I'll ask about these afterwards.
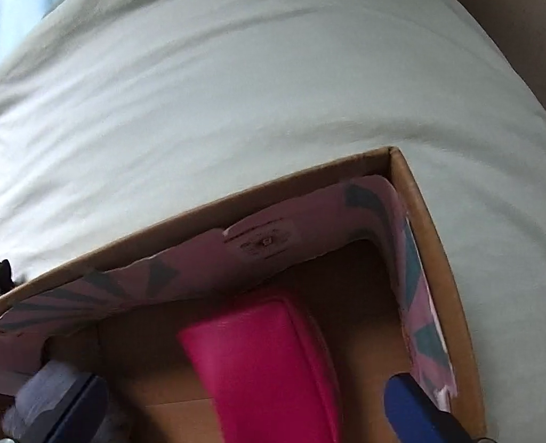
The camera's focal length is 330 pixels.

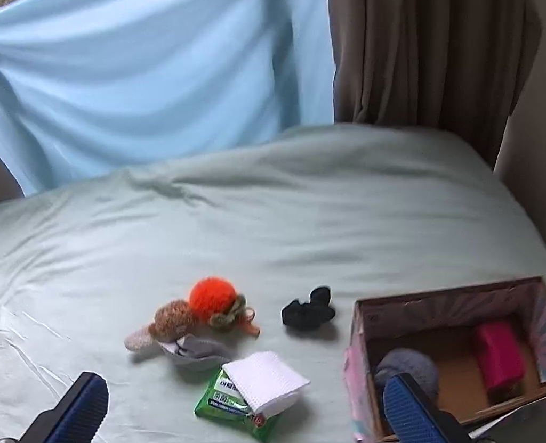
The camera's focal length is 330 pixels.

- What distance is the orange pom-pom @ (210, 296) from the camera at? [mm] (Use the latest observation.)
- It's 455mm away.
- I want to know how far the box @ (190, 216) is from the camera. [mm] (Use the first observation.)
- Depth: 111mm.
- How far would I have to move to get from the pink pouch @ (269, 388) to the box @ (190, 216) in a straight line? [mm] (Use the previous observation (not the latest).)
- Close to 91mm.
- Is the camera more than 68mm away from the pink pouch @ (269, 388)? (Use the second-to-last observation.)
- Yes
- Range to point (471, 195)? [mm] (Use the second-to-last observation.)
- That's 182mm.
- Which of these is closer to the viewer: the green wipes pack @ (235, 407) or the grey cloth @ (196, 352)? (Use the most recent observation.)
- The green wipes pack is closer.
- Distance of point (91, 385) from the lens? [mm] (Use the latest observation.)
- It's 86mm away.
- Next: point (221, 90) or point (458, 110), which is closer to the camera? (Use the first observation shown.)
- The closer one is point (458, 110).
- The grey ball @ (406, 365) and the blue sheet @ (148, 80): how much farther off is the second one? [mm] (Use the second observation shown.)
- It's 555mm farther away.
